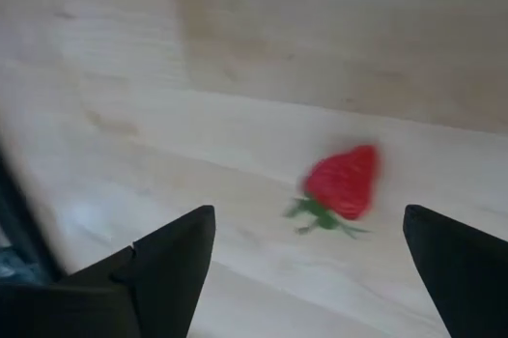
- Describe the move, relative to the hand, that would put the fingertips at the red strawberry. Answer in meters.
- Your fingertips get to the red strawberry if you move the hand 0.014 meters to the right, 0.003 meters up and 0.029 meters forward.
